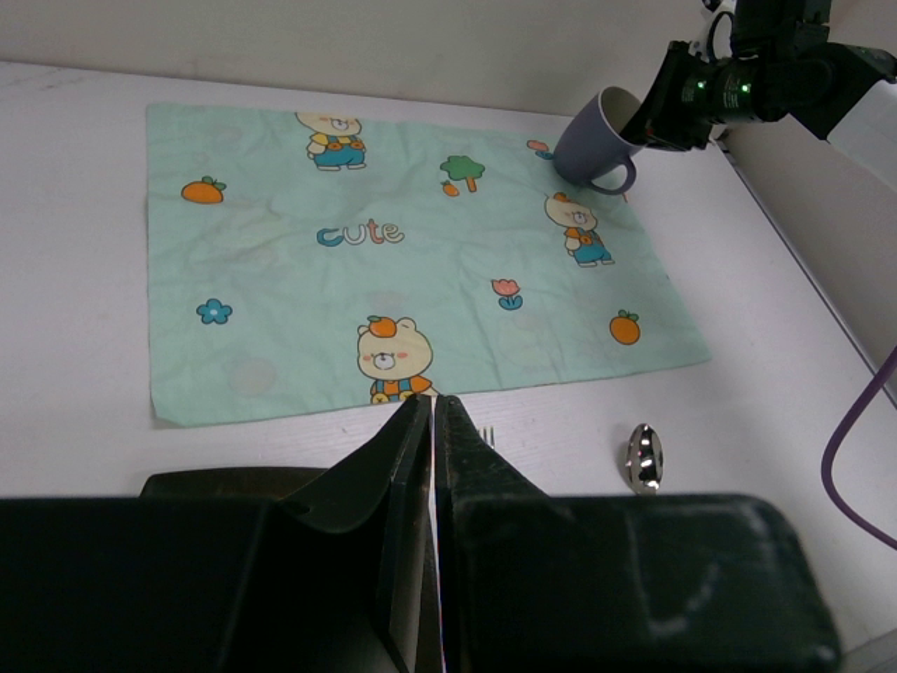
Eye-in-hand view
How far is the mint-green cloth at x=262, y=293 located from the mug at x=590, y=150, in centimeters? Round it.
approx. 41cm

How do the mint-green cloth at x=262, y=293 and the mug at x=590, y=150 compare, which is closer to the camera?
the mint-green cloth

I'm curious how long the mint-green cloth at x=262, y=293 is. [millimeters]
approx. 546mm

